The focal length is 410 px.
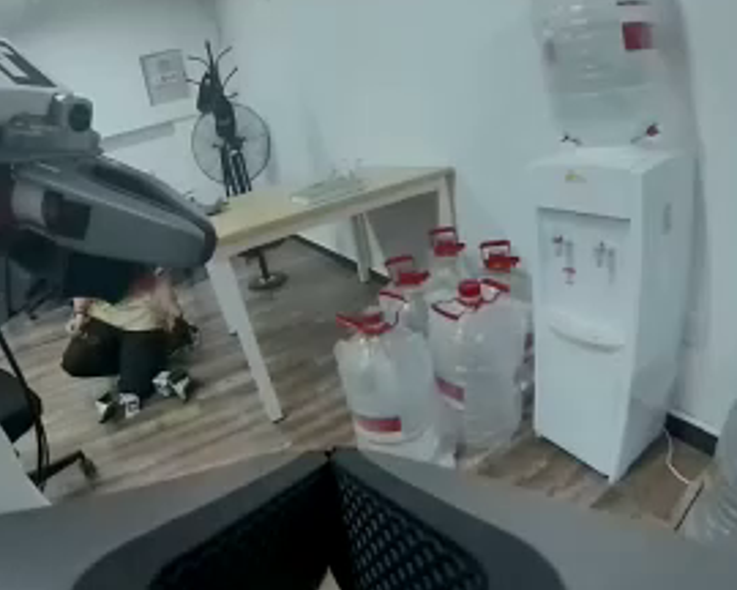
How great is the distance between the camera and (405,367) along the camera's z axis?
1047mm

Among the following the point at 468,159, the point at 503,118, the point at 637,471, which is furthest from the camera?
the point at 468,159

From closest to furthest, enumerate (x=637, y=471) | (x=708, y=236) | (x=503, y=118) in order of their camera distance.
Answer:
(x=708, y=236)
(x=637, y=471)
(x=503, y=118)

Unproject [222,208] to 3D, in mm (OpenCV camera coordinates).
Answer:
(-615, -360, 1649)

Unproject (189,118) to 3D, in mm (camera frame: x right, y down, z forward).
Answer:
(-1835, -1812, 3797)

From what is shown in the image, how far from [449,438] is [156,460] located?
105.2 cm

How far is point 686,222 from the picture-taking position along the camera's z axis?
2.718ft

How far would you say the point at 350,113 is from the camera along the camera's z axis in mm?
2063

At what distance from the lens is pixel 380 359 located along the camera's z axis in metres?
1.045

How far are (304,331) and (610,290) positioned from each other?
1.541 metres

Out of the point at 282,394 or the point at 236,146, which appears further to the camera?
the point at 236,146

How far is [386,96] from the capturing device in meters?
1.760

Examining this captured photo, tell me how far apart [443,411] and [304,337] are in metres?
1.041

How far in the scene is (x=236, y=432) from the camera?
58.24 inches

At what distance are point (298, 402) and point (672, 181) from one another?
1403 mm

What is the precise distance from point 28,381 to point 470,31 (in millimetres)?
2894

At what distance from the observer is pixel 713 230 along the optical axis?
803 mm

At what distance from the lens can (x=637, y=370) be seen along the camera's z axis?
0.859 meters

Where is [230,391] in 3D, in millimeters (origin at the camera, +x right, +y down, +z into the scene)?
(-595, 429, 1726)

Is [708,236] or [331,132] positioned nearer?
[708,236]

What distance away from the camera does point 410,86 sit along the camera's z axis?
62.66 inches

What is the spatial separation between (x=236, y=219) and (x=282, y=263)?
5.644ft

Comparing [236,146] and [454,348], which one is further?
[236,146]
